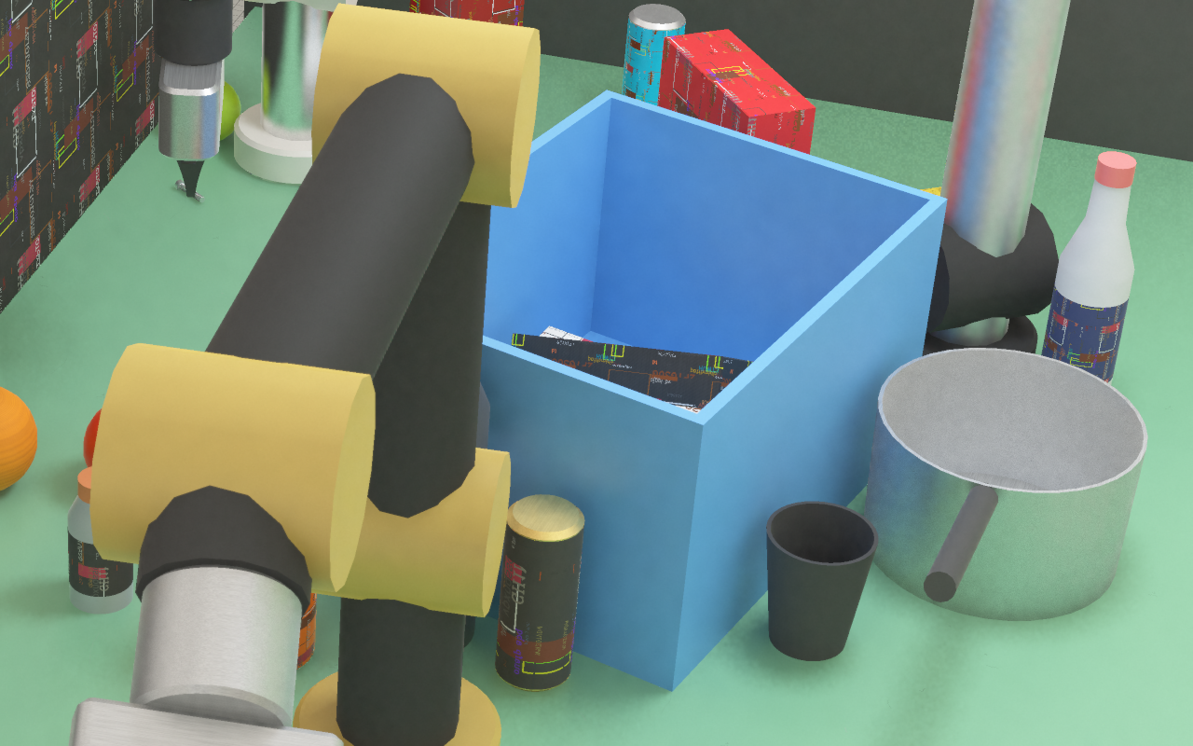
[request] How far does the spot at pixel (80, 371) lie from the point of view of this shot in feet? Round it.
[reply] Roughly 7 feet
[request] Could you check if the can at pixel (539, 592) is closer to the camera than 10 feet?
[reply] Yes
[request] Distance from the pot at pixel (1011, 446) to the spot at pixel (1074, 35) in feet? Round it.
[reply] Roughly 2 feet
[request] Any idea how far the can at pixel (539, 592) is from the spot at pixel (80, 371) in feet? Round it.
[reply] Roughly 2 feet
